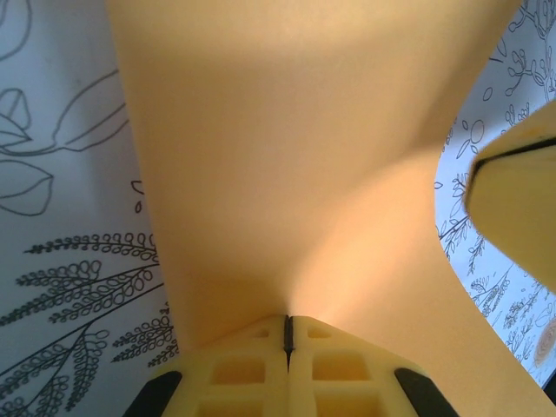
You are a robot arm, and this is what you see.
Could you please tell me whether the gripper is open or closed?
The gripper appears closed, with its two yellow fingers together at the bottom of the picture.
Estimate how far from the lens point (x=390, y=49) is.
Approximately 9.2 cm.
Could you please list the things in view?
In view are a smooth orange sheet-like surface, a white surface with dark botanical line drawings, yellow gripper fingers, and a yellow object at the right edge.
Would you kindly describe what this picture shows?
The picture shows a close view of a plain orange sheet-like surface over a white background patterned with leaves and flowers, with yellow gripper fingers at the bottom edge.
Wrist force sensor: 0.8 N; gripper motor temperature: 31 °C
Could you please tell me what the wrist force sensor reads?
The wrist force sensor reads 0.8 N.
